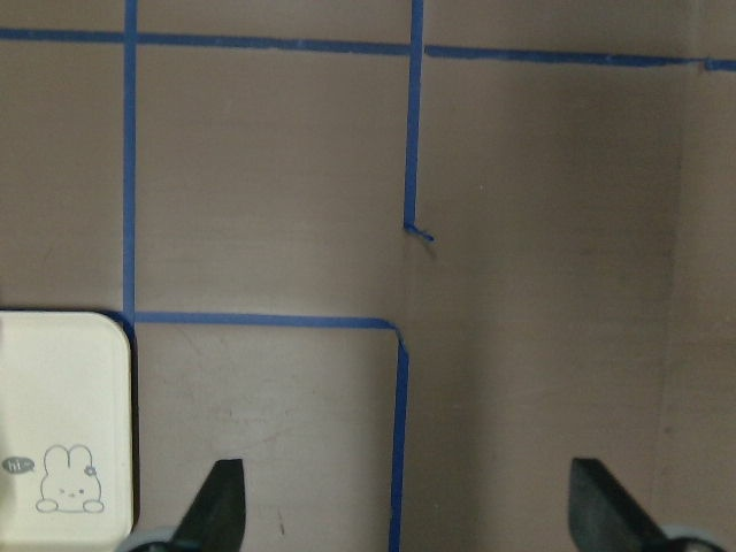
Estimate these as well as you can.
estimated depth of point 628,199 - 0.466 m
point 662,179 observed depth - 0.466 m
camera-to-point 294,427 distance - 0.474 m
